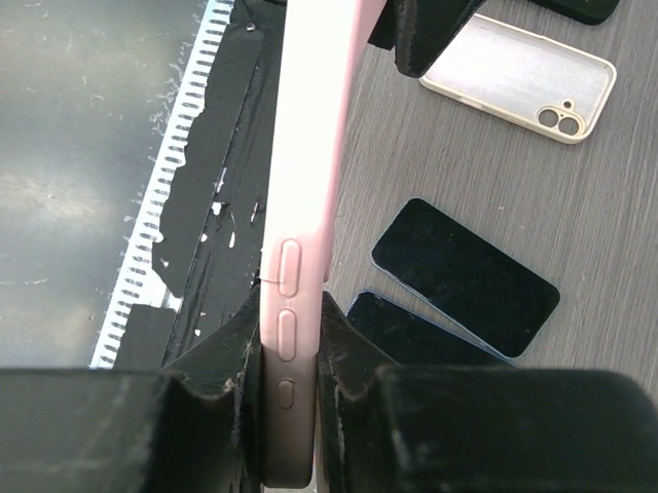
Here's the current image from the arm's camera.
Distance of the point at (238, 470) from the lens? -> Estimated at 0.068 m.
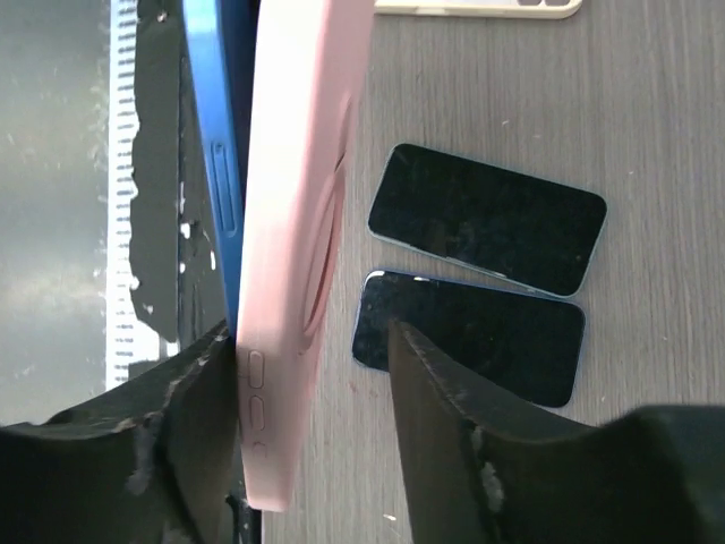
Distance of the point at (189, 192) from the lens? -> Estimated at 0.381 m.
